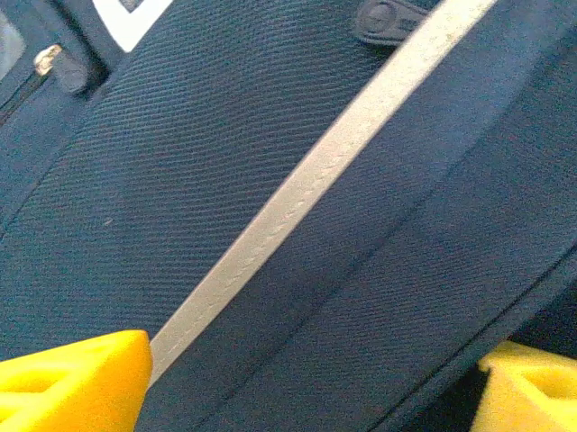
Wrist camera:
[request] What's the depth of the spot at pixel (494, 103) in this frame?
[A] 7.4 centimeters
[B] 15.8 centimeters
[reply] [A]
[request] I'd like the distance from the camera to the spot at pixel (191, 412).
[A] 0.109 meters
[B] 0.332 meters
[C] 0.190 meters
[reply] [A]
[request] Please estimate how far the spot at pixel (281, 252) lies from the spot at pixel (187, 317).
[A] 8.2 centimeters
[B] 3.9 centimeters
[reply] [B]
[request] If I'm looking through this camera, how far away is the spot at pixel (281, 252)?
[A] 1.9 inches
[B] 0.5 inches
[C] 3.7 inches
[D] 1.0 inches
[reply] [C]
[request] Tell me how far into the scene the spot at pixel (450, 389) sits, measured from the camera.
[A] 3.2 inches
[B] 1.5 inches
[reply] [A]
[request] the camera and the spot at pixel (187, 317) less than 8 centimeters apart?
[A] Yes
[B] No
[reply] [B]
